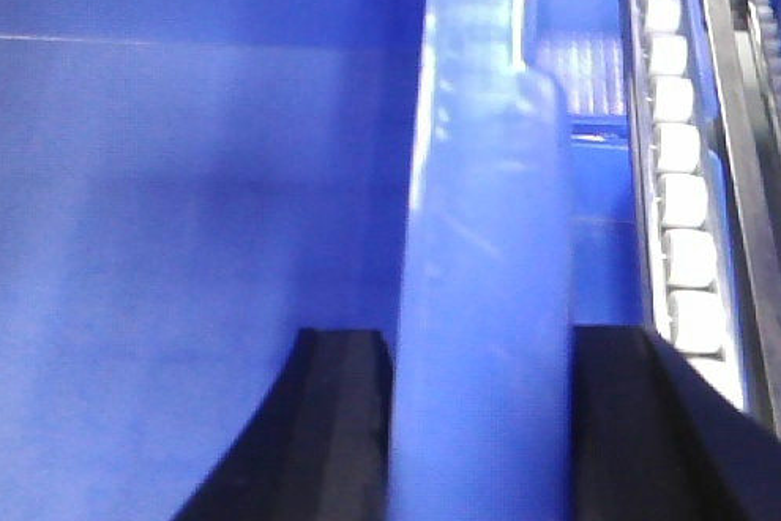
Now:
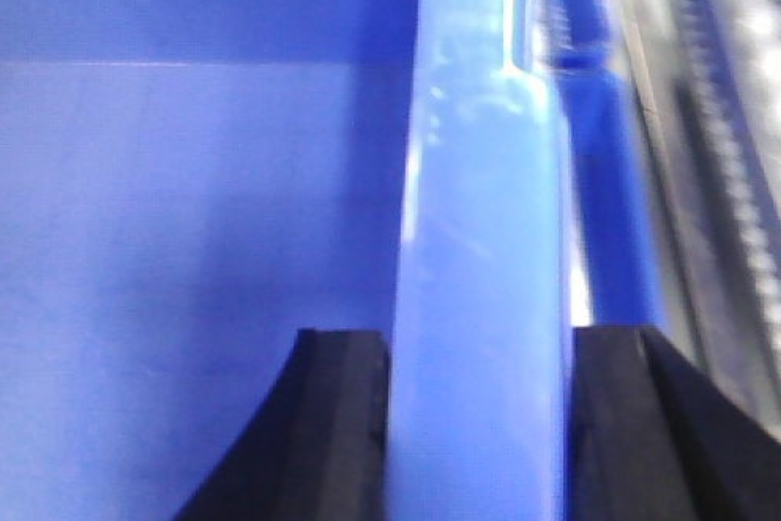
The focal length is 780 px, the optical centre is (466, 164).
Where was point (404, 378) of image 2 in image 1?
moved
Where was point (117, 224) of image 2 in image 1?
[77, 341]
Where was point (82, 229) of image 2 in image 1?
[40, 347]
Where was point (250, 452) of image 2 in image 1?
on the gripper
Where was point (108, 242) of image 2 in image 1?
[68, 361]
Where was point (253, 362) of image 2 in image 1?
hidden
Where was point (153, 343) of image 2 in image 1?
[121, 476]
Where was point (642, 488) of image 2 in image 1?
on the gripper
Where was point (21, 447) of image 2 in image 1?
out of view
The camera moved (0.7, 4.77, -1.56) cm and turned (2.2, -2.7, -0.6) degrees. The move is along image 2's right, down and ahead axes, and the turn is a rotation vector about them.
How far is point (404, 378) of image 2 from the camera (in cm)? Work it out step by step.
Same point in image 1: it moved, so can't triangulate
Estimated depth ~ 10.2 cm
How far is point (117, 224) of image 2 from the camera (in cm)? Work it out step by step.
Same point in image 1: (77, 341)
Lens distortion: small
Corrected for the turn = (77, 341) rotated by (-2.2, 2.7, 0.6) degrees = (117, 365)
Disparity in y = 365 - 224 = 141 px
Pixels from centre = 365 - 164 = 201 px
Depth = (focal length * move down - pixels from centre * move ahead) / disparity = (780 * 4.77 - 201 * (-1.56)) / 141 = (3720.6 - (-313.56)) / 141 = 4034.16 / 141 = 28.6 cm
